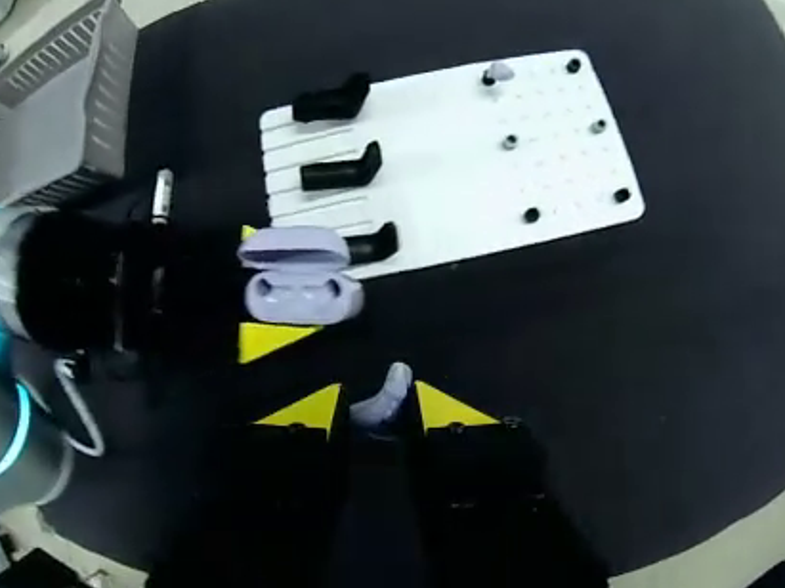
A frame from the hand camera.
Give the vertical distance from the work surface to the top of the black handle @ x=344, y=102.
0.042 m

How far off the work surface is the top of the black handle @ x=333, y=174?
0.042 m

